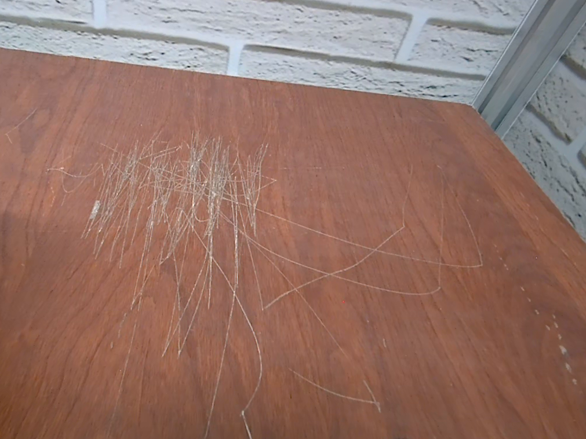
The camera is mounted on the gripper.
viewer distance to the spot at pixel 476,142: 16 in
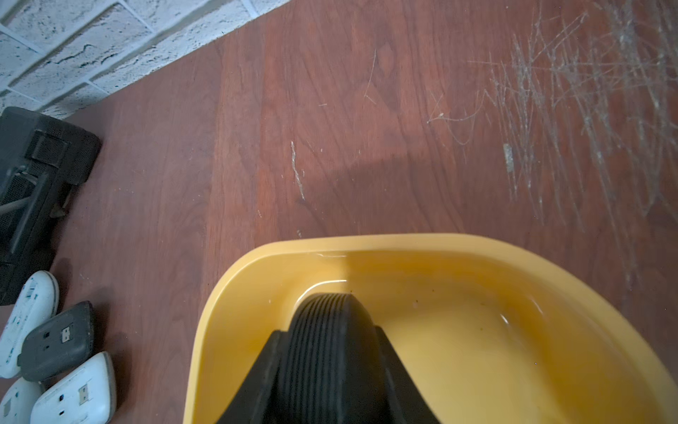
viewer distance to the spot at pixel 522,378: 4 in
